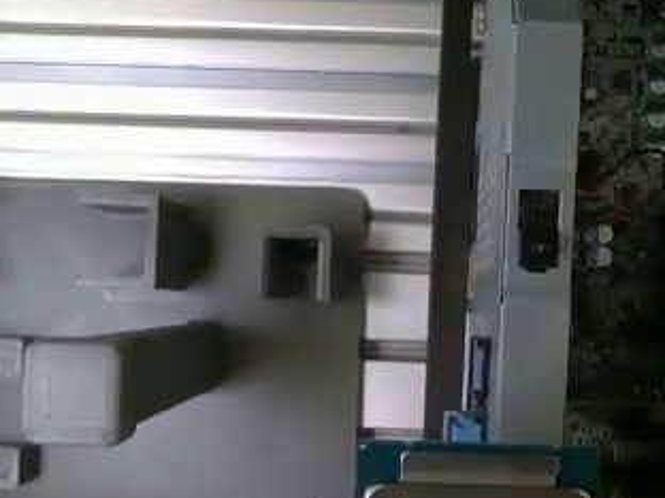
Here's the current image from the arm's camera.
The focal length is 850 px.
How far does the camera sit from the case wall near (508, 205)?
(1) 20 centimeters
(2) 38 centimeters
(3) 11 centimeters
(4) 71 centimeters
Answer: (1) 20 centimeters
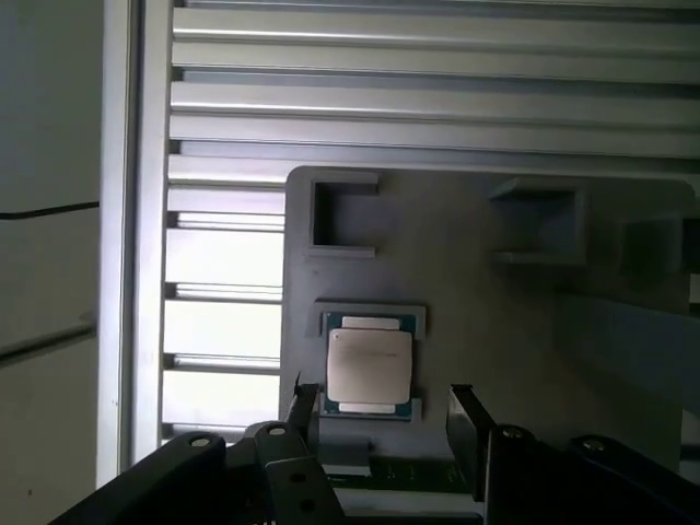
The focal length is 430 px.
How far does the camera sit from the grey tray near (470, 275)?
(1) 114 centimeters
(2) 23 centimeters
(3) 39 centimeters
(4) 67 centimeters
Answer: (2) 23 centimeters
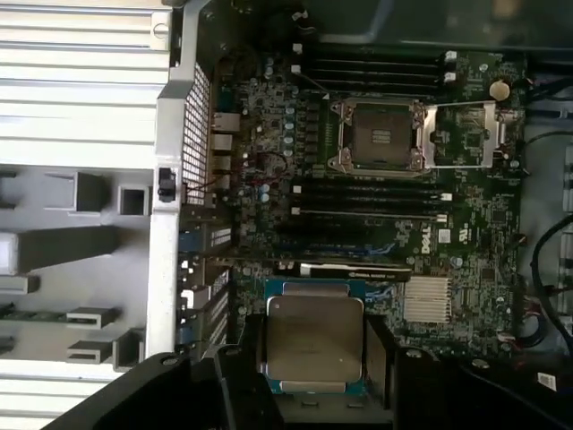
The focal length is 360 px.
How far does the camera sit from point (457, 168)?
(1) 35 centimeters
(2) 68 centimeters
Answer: (1) 35 centimeters
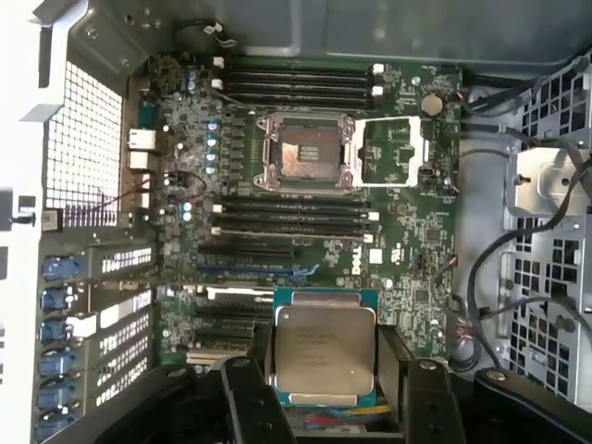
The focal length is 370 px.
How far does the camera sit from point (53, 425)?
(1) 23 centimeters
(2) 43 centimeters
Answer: (1) 23 centimeters
